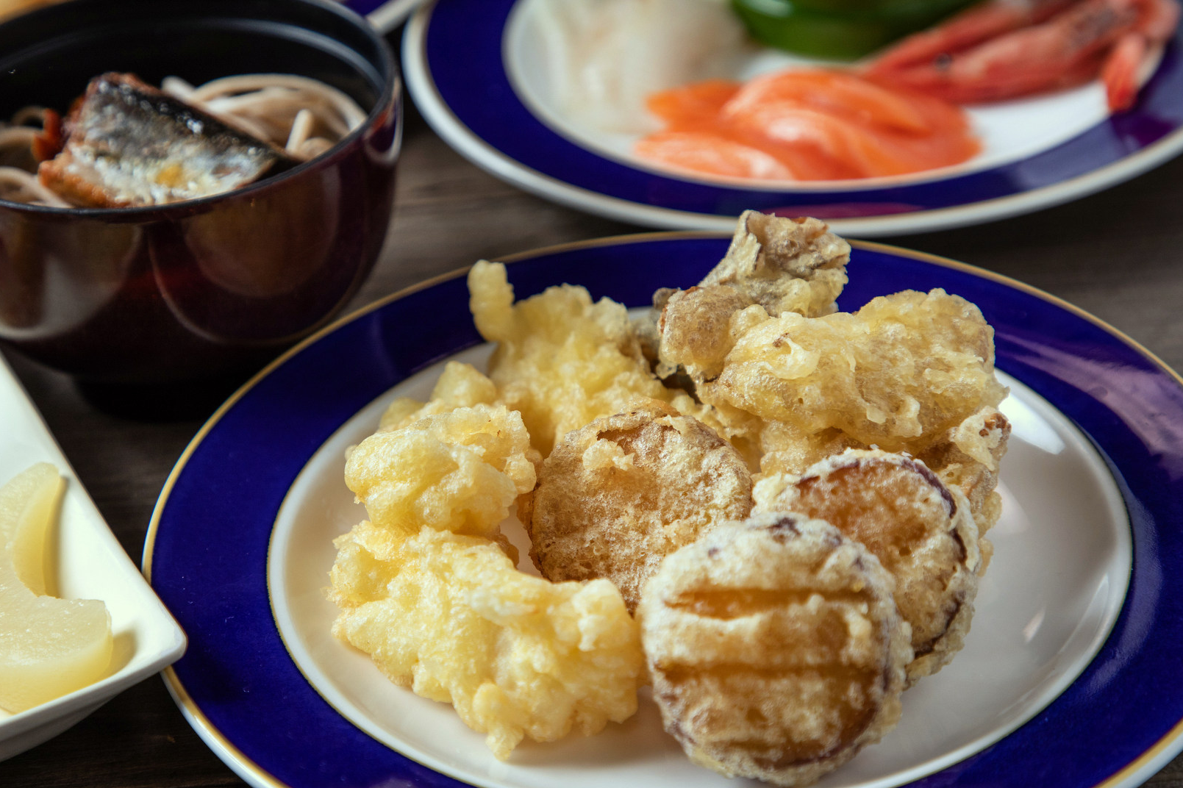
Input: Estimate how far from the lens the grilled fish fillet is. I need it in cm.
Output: 38 cm.
